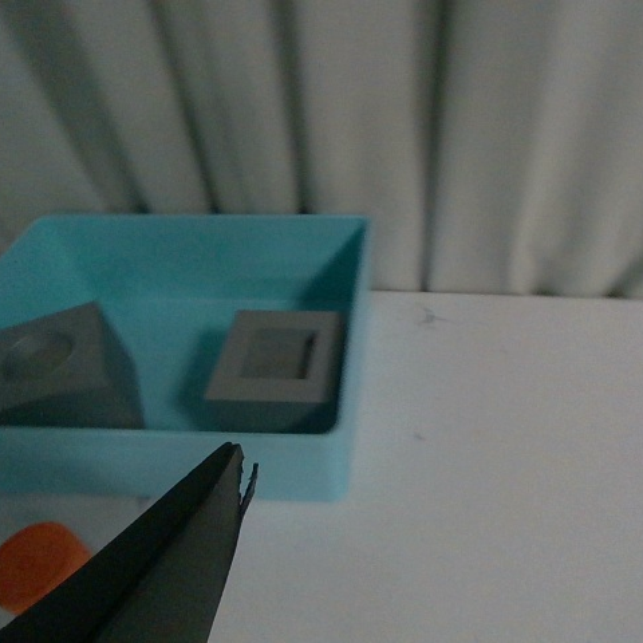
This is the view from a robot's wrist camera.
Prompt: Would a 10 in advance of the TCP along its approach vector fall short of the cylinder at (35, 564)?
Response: no

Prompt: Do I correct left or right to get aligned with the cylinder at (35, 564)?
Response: left

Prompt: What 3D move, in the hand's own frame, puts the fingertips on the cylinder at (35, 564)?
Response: 8.1 in to the left; 7.5 in down; 4.4 in forward

